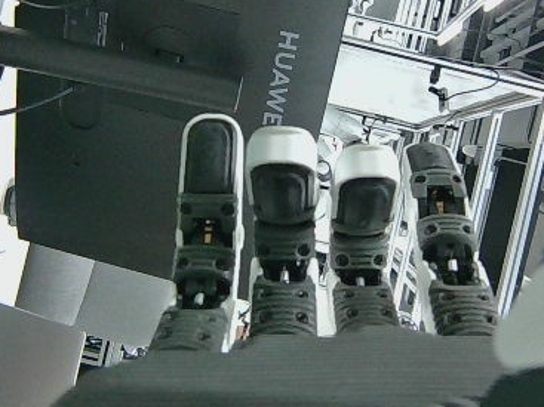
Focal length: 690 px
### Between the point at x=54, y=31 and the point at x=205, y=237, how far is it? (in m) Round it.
0.56 meters.

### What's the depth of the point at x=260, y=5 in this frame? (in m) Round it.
0.64 meters.

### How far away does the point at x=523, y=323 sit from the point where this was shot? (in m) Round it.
0.09 meters.

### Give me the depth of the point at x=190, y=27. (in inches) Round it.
26 inches.

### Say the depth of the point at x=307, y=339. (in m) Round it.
0.13 meters.

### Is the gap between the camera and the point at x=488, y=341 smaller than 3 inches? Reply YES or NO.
NO.

